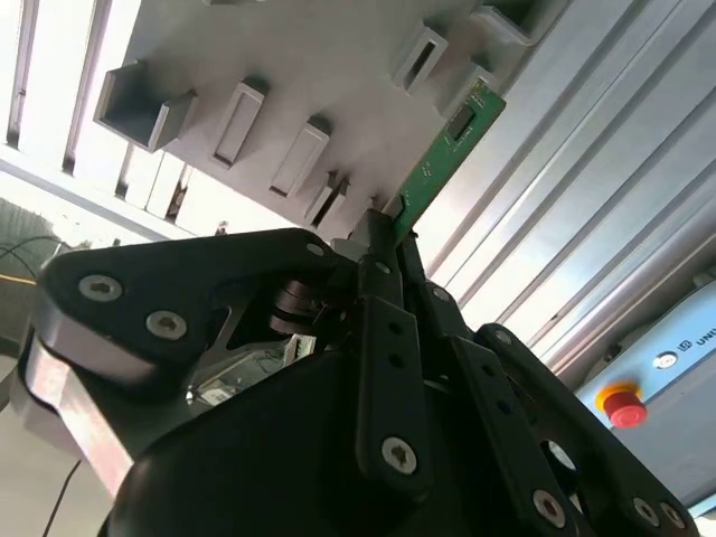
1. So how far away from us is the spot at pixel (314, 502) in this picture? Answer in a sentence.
Looking through the camera, the spot at pixel (314, 502) is about 6.1 cm away.
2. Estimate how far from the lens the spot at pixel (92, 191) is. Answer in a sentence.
Relative to the camera, the spot at pixel (92, 191) sits at a depth of 33.4 cm.
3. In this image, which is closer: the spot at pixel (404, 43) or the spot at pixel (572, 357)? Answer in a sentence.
Between the spot at pixel (404, 43) and the spot at pixel (572, 357), the one closer to the camera is the spot at pixel (404, 43).
